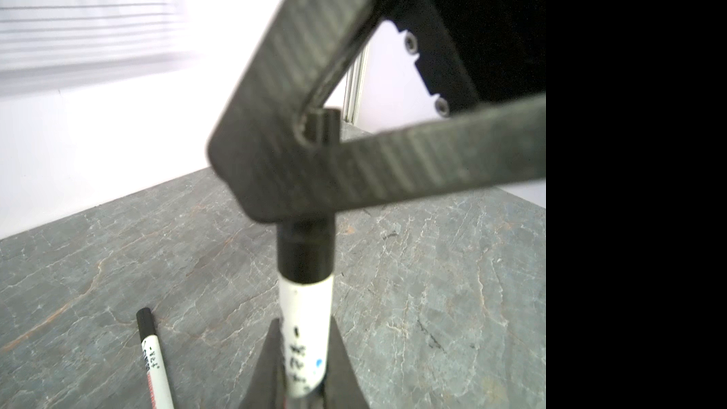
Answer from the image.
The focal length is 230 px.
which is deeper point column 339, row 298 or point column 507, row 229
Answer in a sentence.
Depth comparison of point column 339, row 298 and point column 507, row 229: the farther is point column 507, row 229.
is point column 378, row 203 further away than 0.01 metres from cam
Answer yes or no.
Yes.
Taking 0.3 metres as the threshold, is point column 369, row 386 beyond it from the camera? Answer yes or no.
No.
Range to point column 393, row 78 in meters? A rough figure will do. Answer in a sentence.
Along the camera's viewing axis, point column 393, row 78 is 0.55 metres out.
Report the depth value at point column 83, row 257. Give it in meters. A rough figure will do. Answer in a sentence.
Point column 83, row 257 has a depth from the camera of 0.35 metres.
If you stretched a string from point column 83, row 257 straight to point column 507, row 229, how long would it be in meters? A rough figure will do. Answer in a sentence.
The distance separating point column 83, row 257 and point column 507, row 229 is roughly 0.62 metres.
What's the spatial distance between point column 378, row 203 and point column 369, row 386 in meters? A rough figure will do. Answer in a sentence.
The distance of point column 378, row 203 from point column 369, row 386 is about 0.24 metres.
